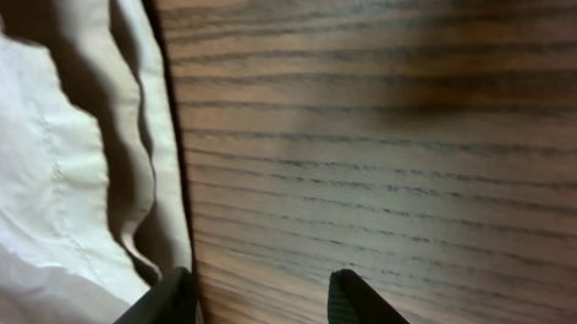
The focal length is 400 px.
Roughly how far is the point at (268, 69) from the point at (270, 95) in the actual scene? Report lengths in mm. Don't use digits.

nine millimetres

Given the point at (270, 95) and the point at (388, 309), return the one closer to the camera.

the point at (388, 309)

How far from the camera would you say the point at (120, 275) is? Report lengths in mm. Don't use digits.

one hundred seventy-four millimetres

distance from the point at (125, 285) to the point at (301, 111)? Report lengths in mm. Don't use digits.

one hundred twenty millimetres

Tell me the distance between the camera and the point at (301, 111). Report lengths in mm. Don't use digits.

one hundred twenty-four millimetres

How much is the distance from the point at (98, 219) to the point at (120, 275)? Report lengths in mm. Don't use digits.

thirty-six millimetres

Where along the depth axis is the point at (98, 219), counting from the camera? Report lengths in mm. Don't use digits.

one hundred fifty-two millimetres

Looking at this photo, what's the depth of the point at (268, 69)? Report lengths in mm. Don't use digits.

one hundred twenty-one millimetres

